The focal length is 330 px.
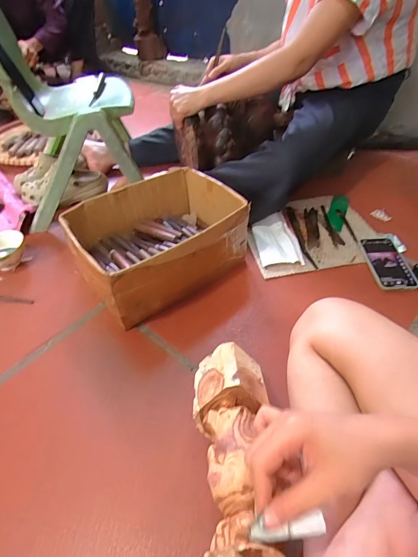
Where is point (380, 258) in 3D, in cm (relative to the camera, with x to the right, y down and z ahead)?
(39.1, -4.5, 76.6)

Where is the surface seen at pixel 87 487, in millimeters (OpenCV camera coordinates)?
(-171, 295, 469)

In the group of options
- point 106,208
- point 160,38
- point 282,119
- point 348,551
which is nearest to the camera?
point 348,551

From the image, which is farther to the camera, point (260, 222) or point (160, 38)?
point (160, 38)

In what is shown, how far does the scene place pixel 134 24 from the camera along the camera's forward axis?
2182 mm

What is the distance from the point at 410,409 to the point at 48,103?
3.488 feet

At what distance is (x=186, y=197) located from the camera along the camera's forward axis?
0.84 m

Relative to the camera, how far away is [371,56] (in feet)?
2.82

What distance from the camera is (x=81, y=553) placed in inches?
16.44

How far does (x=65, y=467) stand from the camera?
48.6 centimetres

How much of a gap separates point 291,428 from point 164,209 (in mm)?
641

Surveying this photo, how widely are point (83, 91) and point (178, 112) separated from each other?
0.979 ft

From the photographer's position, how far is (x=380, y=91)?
0.93 m

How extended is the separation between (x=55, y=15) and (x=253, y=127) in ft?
4.38

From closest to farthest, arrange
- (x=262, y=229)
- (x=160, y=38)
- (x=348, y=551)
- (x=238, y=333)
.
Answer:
(x=348, y=551), (x=238, y=333), (x=262, y=229), (x=160, y=38)

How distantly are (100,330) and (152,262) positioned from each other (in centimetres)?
17.7

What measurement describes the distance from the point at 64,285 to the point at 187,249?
0.33 m

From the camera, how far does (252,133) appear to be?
1.08 metres

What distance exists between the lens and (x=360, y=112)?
0.95 metres

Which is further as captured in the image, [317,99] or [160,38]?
[160,38]

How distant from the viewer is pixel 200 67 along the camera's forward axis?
5.857ft

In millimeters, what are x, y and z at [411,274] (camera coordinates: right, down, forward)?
(435, -8, 721)

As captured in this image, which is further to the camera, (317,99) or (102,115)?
(317,99)
